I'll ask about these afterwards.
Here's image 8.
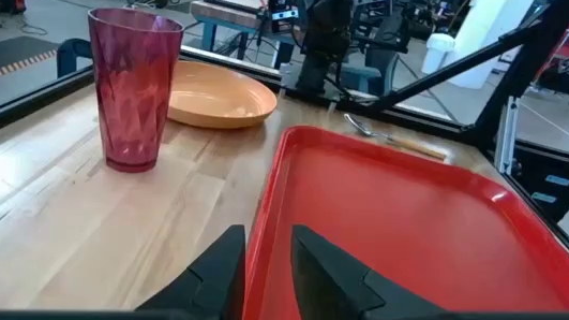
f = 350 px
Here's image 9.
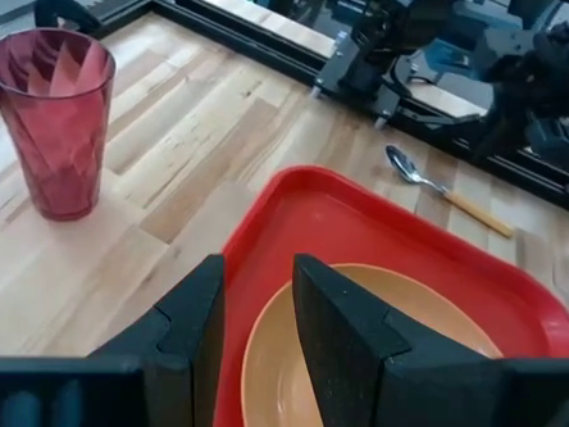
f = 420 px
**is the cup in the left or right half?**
Left.

